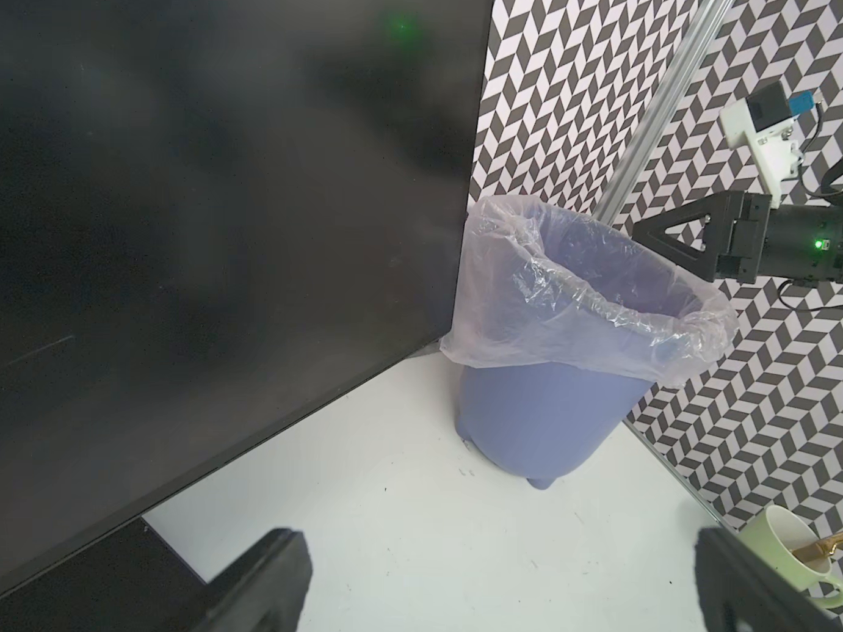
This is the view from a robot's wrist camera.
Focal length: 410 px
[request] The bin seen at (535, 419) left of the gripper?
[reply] No
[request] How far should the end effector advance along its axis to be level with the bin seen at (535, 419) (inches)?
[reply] 11.1 in
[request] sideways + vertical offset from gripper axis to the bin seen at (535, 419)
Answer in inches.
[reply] Right 2.9 in, down 8.9 in
